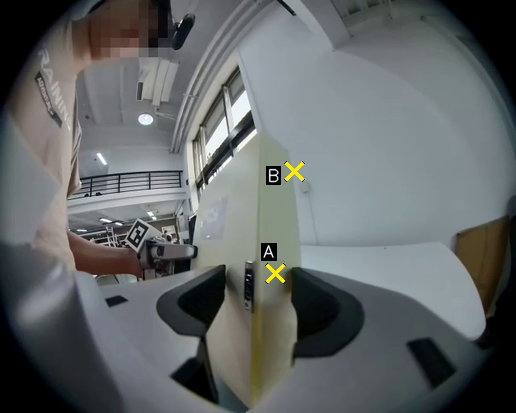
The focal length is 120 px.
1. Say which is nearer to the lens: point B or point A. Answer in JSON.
{"estimate": "point A"}
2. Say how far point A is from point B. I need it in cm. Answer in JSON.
{"estimate_cm": 107.3}
